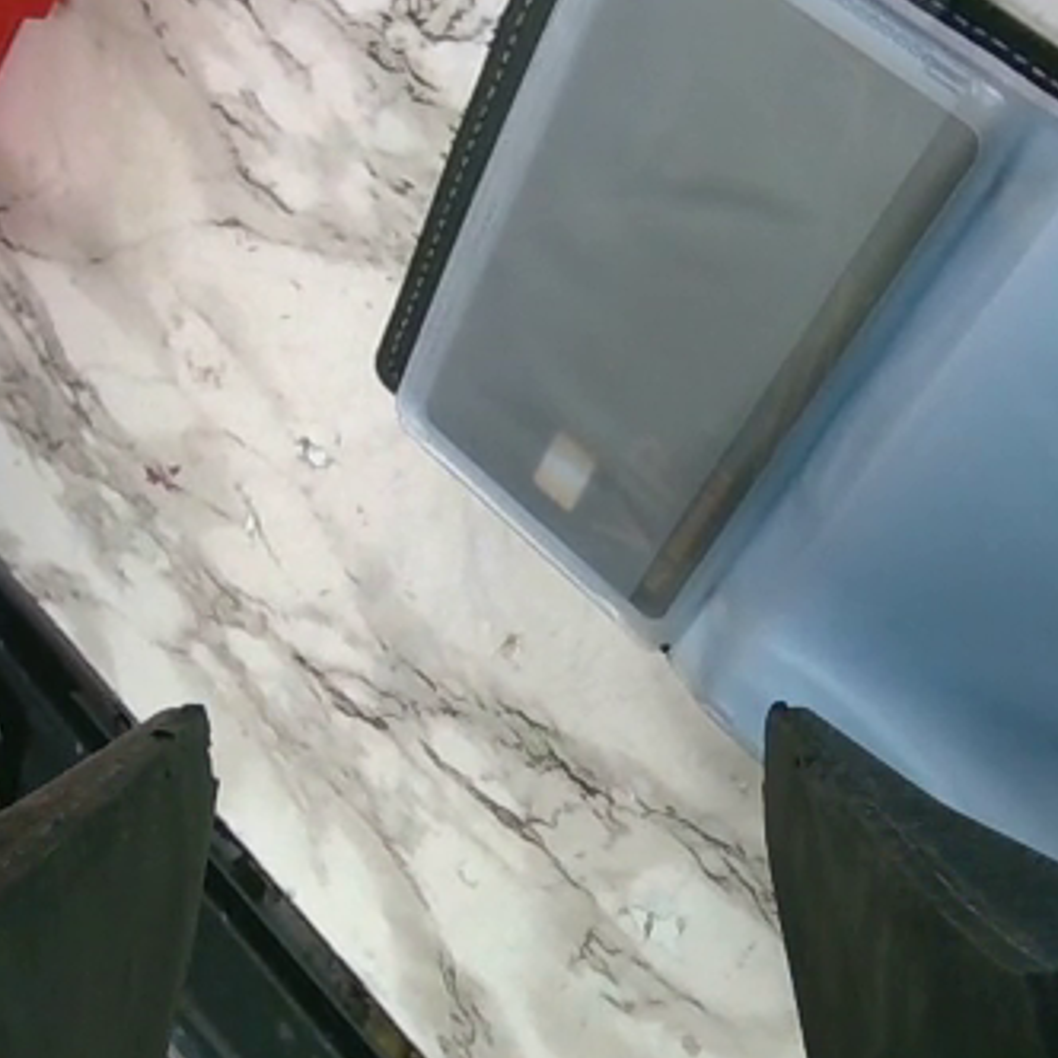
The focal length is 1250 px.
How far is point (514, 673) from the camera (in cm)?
23.5
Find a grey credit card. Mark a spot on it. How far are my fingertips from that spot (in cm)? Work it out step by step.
Where the fingertips would meet: pixel (483, 737), depth ≈ 14.9 cm
Grey credit card: pixel (731, 180), depth ≈ 16.3 cm
Ahead = object depth - fingertip depth = 16.3 - 14.9 = 1.4 cm
Right of the fingertips ≈ 3.2 cm
Down from the fingertips ≈ -7.1 cm
Straight-line distance = sqrt(ahead^2 + right^2 + down^2) = sqrt(1.4^2 + 3.2^2 + (-7.1)^2) = 7.9 cm
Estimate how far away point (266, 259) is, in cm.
24.9
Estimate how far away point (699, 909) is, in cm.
22.1
